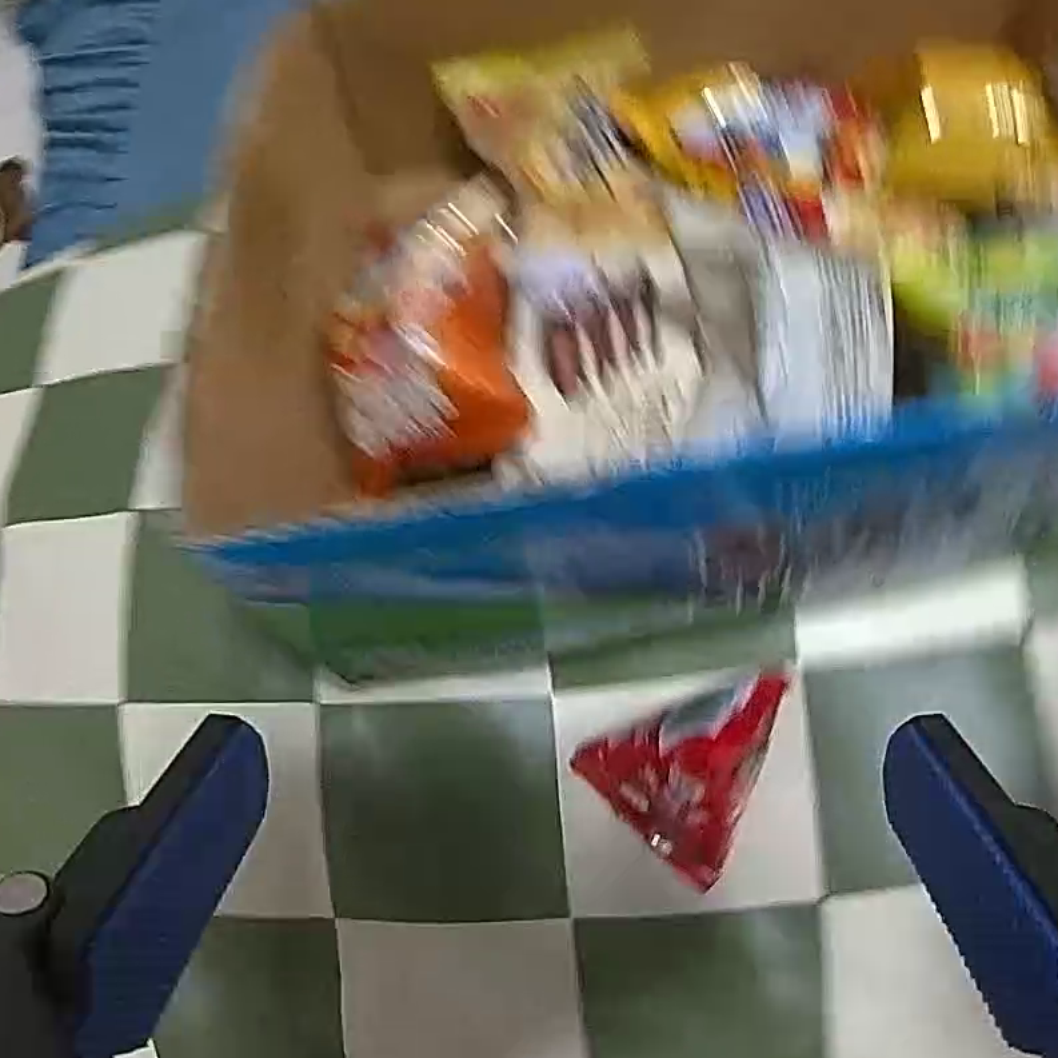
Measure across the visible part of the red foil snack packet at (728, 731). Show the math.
Real size ≈ 6.5 cm
Endpoints: (633, 828), (788, 672)
Size in pixels = √((788 − 633)² + (828 − 672)²) = 220 px
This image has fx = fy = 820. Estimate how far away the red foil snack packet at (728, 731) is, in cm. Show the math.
Distance = focal length × real size ÷ size in pixels = 820 × 6.5 ÷ 220 = 24.2 cm
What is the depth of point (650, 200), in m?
0.292
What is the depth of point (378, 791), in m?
0.240
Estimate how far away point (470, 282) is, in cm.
24.0
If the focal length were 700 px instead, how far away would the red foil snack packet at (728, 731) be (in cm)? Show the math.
Distance = focal length × real size ÷ size in pixels = 700 × 6.5 ÷ 220 = 20.7 cm
